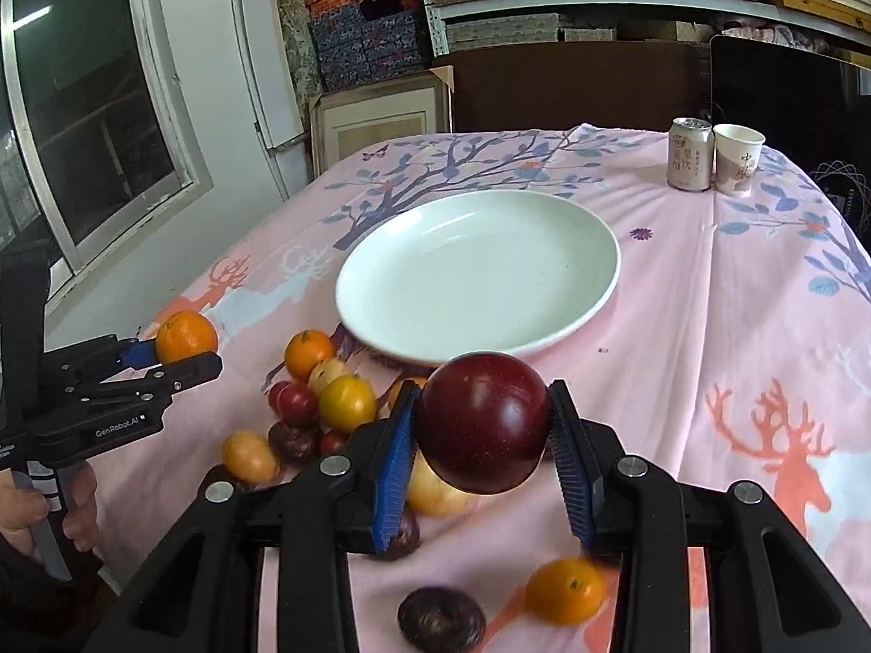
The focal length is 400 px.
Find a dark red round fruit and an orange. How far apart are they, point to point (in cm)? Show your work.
Dark red round fruit: at (483, 419), depth ≈ 9.9 cm
Orange: at (564, 591), depth ≈ 13.6 cm
Difference across the image ≈ 10.5 cm
Depth difference = 13.6 - 9.9 = 3.7 cm
Distance = sqrt(difference across the image^2 + depth difference^2) = sqrt(10.5^2 + 3.7^2) = 11.1 cm
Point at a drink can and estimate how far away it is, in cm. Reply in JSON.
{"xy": [688, 164], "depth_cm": 45.4}
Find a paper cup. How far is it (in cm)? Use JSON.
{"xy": [739, 161], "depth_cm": 41.3}
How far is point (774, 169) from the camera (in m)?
0.482
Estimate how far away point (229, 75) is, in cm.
111.2
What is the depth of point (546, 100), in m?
1.205
